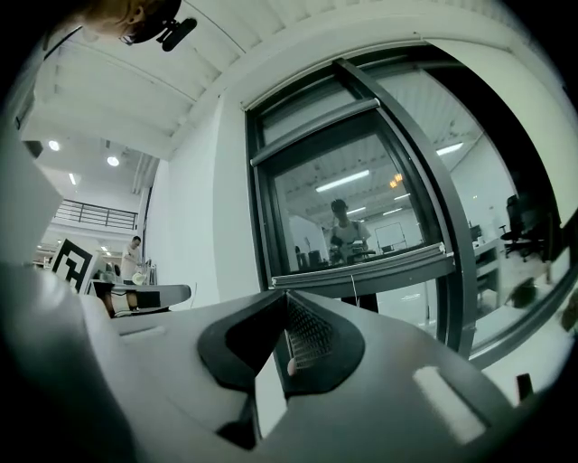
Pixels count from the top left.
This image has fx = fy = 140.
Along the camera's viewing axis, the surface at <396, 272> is 0.375 m out.
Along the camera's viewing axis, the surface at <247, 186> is 0.730 m out.
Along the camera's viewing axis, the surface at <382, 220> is 0.469 m out.
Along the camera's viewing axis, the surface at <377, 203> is 0.484 m out.
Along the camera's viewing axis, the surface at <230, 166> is 0.650 m out.
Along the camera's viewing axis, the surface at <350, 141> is 0.549 m out.
